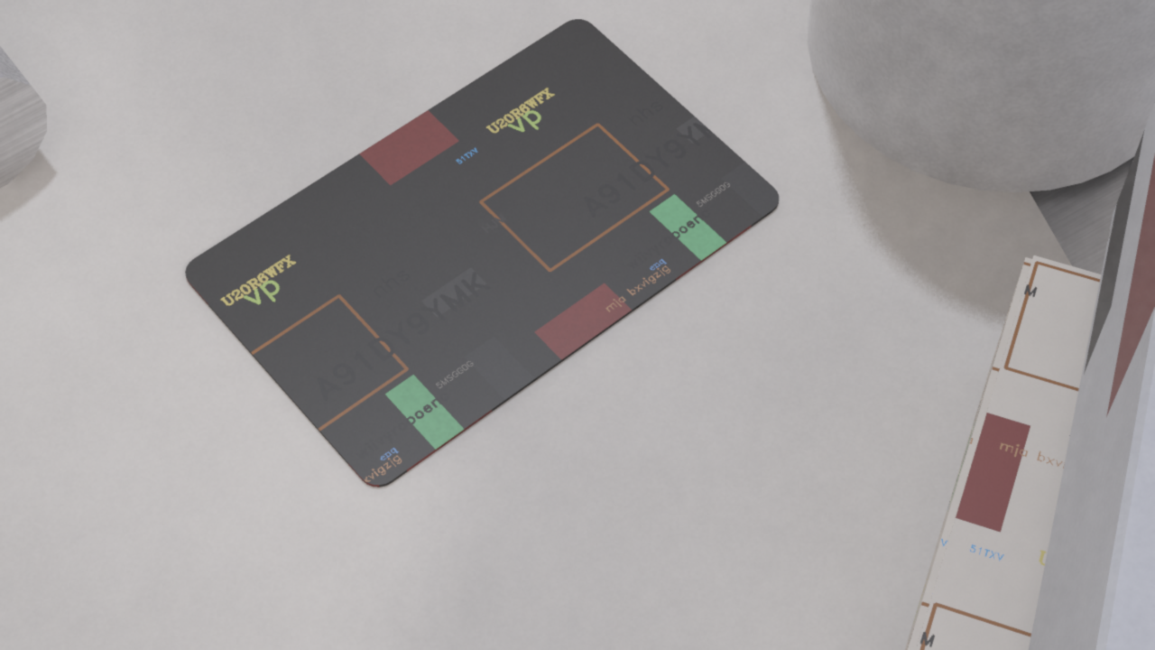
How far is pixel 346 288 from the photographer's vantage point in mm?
319

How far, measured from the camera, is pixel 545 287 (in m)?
0.319

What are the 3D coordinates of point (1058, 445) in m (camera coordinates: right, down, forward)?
(0.065, 0.016, 0.267)

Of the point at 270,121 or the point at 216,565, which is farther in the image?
the point at 270,121

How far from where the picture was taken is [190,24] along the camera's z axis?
0.352 meters

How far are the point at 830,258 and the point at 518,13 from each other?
0.075m

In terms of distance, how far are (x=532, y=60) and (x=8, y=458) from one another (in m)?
0.113

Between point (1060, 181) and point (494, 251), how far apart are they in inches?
3.76

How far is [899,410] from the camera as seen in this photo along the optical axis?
30.7cm

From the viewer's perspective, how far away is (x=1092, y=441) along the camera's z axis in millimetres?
237

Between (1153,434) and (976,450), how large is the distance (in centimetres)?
6.9

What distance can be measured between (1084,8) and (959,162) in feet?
0.135

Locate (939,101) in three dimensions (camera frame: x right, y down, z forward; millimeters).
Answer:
(58, -36, 316)

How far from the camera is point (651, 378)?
12.23 inches

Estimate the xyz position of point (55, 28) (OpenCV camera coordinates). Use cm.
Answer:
(-9.3, -5.3, 35.1)

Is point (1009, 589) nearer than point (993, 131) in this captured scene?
Yes

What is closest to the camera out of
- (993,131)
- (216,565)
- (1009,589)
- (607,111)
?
(1009,589)

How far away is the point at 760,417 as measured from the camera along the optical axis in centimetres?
30.7

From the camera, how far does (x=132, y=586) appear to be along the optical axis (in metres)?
0.292

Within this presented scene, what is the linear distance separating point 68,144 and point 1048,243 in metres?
0.166

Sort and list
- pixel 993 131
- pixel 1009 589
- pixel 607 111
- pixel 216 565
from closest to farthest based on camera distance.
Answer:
pixel 1009 589 → pixel 216 565 → pixel 993 131 → pixel 607 111

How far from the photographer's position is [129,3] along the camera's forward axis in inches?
13.95
